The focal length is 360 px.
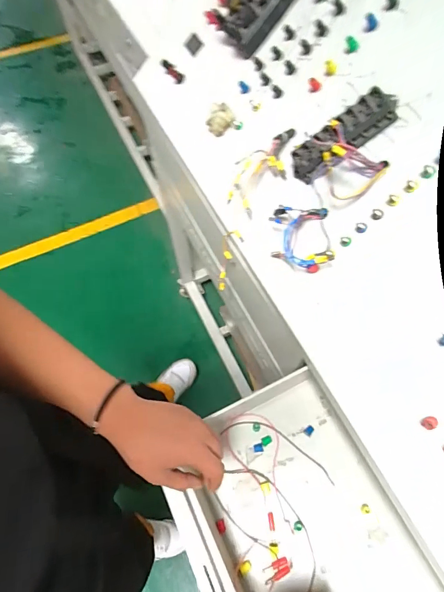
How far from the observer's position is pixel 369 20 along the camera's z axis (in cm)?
47.0

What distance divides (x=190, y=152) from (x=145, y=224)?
1.082 meters

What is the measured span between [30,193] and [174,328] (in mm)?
1337

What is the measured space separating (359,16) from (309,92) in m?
0.105

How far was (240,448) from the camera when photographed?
588 mm

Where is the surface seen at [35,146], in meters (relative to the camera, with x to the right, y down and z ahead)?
(-1.199, -0.961, 2.296)

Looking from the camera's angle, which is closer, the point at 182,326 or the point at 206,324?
the point at 206,324

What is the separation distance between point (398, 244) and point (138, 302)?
1.496m

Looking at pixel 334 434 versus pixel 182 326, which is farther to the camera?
pixel 182 326

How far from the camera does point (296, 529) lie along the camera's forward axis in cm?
52.6

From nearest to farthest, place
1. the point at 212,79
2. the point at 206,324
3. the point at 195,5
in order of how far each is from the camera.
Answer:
the point at 212,79 < the point at 195,5 < the point at 206,324

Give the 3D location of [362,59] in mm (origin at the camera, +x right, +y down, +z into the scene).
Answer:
(193, -325, 492)

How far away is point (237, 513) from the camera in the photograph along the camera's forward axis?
53.8 cm

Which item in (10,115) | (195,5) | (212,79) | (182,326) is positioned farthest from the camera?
(10,115)

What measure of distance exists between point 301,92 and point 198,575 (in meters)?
0.651

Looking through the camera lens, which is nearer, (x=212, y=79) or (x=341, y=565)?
(x=341, y=565)

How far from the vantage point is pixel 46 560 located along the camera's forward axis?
31.7 cm

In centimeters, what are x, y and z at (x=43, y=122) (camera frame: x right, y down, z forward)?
(-112.4, -108.8, 224.6)

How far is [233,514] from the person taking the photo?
0.538 metres

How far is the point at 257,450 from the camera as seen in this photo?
57.9 cm

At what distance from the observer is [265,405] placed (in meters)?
0.608

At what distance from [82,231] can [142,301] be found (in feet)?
1.669

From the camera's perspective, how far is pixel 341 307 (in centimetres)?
49.9
